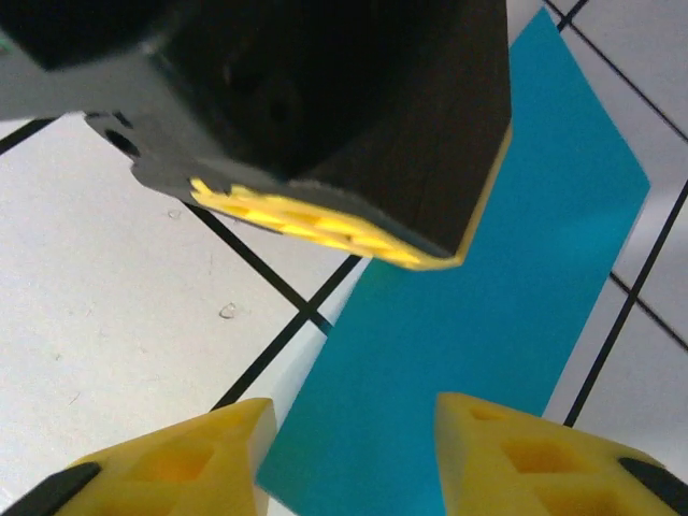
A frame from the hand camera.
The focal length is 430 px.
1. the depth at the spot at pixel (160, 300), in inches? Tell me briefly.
The range from the camera to the spot at pixel (160, 300) is 5.0 inches.
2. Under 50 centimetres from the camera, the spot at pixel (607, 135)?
yes
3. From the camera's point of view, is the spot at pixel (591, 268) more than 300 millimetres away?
no
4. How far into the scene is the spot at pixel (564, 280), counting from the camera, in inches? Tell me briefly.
Measured from the camera, the spot at pixel (564, 280) is 6.7 inches away.
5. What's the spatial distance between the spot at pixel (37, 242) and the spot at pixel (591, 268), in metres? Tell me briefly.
From the spot at pixel (37, 242) to the spot at pixel (591, 268) it is 0.199 metres.
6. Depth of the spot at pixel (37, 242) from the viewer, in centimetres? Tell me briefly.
The spot at pixel (37, 242) sits 12.1 centimetres from the camera.
